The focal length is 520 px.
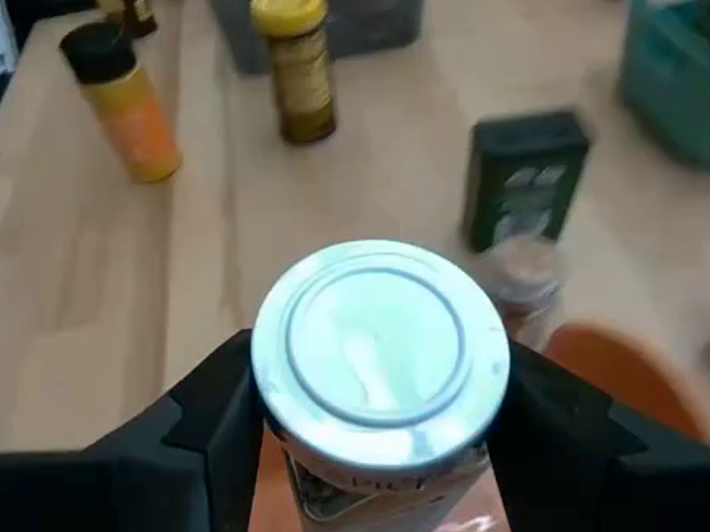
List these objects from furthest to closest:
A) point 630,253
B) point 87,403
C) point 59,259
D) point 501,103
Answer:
1. point 501,103
2. point 59,259
3. point 630,253
4. point 87,403

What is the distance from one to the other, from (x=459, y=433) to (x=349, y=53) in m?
0.45

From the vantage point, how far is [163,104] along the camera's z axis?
0.46 meters

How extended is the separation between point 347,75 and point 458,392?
0.42m

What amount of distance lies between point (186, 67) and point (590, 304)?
0.42m

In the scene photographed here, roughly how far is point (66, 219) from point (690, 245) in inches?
16.80

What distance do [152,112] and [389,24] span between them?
0.23m

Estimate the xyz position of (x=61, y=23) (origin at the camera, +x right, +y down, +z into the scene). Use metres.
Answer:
(-0.346, -0.287, 0.582)

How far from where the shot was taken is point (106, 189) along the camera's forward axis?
397 millimetres

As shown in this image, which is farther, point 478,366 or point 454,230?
point 454,230

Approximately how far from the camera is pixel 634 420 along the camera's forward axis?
0.224 ft

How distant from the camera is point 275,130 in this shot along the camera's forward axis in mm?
422

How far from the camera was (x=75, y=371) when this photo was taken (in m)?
0.30

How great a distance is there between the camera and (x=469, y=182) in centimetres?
30.1

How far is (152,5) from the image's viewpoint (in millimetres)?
584

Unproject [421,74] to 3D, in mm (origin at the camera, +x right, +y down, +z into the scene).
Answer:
(57, -167, 452)

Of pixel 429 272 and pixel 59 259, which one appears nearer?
pixel 429 272

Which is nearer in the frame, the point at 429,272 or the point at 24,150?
the point at 429,272

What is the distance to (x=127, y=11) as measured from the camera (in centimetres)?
51.0

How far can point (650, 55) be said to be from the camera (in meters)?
0.35

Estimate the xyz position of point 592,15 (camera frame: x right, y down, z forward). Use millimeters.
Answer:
(217, -231, 482)

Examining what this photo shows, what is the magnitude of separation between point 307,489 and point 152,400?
22.1cm

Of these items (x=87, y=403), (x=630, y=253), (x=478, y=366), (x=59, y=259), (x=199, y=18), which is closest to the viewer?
(x=478, y=366)
